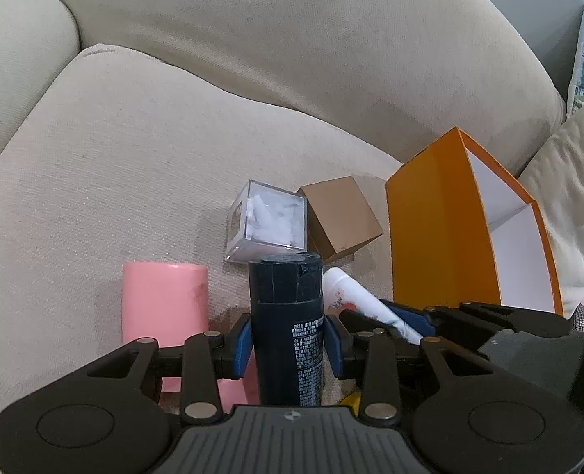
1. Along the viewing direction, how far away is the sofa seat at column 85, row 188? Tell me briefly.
Depth: 19 cm.
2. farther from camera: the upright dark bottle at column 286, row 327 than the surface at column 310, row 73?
no
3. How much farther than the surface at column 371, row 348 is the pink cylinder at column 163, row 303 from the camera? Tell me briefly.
by 5 cm
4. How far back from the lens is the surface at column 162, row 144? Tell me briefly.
Around 23 cm.
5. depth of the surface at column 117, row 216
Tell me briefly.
The surface at column 117, row 216 sits about 19 cm away.
